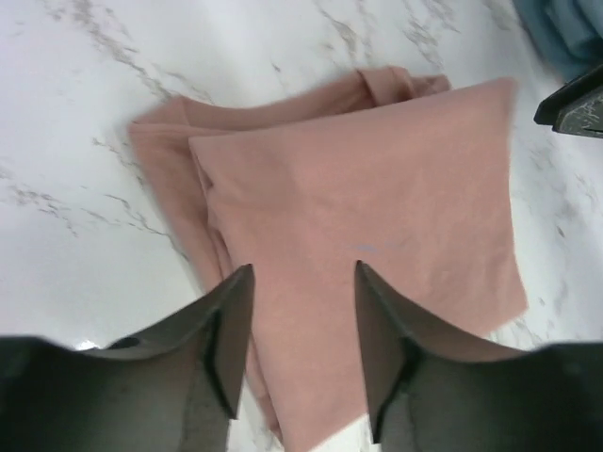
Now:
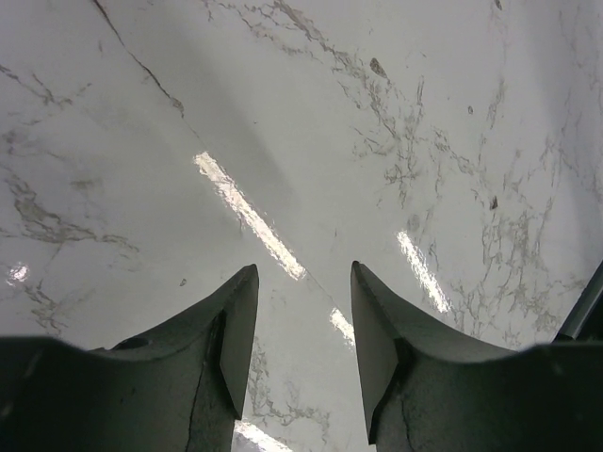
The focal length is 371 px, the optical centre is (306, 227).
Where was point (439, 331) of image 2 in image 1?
on the gripper
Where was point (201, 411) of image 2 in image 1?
on the gripper
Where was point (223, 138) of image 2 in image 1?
hidden
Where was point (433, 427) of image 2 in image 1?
on the gripper
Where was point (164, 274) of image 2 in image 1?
[345, 380]
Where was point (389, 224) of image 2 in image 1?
hidden
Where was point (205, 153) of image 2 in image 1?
hidden
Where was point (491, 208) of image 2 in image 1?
hidden
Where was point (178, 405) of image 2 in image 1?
on the gripper
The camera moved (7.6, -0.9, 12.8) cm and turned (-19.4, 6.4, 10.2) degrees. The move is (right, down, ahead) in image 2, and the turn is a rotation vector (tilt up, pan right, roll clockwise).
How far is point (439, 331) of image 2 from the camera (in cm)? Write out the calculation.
In image 1: it moves with the camera, so can't triangulate
Estimated depth: about 8.2 cm
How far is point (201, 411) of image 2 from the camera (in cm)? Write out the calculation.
In image 1: it moves with the camera, so can't triangulate
Estimated depth: about 7.1 cm
